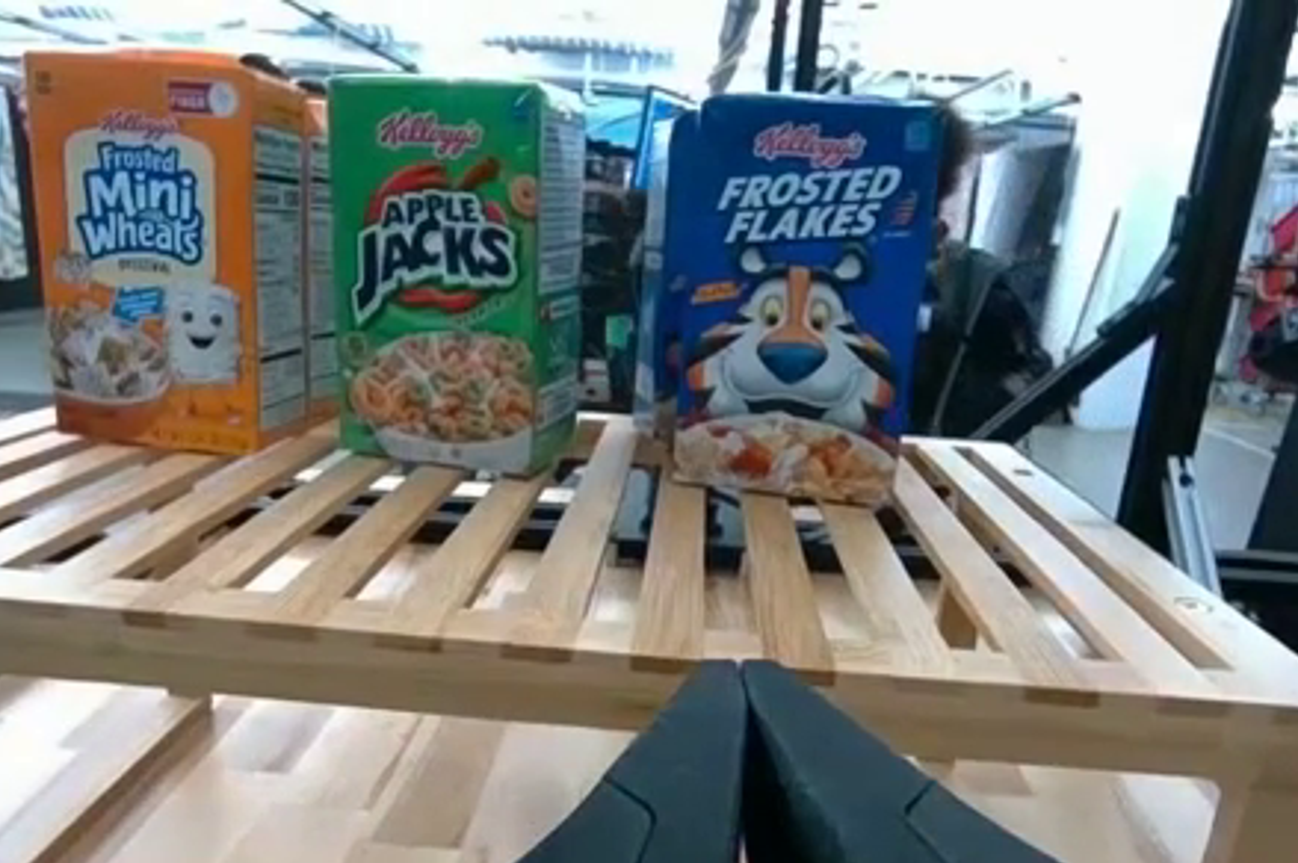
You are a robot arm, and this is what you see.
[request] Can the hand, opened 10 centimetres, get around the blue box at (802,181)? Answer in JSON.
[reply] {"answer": true}
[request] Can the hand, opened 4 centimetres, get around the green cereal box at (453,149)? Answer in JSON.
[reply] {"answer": false}
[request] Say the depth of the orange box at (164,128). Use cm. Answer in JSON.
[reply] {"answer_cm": 29.3}
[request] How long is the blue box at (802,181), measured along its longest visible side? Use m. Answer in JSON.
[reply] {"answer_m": 0.118}
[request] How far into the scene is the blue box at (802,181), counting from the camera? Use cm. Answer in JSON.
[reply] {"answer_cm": 28.5}
